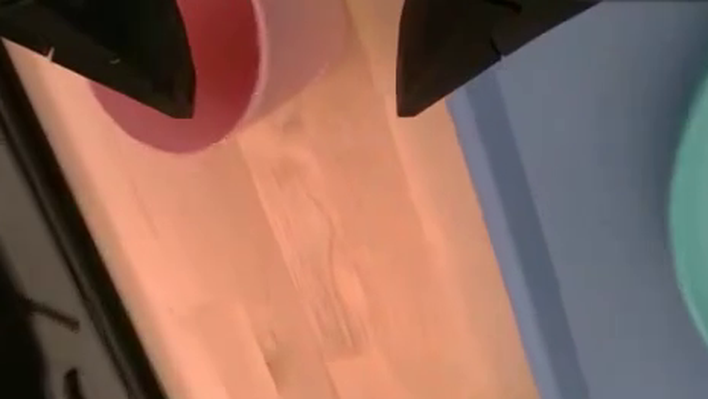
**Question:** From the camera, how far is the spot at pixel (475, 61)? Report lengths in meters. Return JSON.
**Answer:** {"value_m": 0.075}

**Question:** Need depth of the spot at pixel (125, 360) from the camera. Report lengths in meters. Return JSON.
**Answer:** {"value_m": 0.381}

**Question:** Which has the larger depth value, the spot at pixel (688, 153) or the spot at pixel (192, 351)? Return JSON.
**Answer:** {"value": "spot at pixel (192, 351)"}

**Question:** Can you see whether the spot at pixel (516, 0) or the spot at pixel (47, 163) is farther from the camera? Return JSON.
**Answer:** {"value": "spot at pixel (47, 163)"}

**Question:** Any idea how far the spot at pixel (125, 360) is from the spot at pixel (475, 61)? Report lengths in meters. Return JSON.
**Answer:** {"value_m": 0.393}

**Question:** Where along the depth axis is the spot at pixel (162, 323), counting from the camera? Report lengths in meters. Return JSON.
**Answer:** {"value_m": 0.372}

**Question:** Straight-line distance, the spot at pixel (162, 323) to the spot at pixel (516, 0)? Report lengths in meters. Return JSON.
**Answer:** {"value_m": 0.374}

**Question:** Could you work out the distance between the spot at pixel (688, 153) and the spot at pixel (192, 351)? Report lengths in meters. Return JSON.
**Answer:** {"value_m": 0.336}

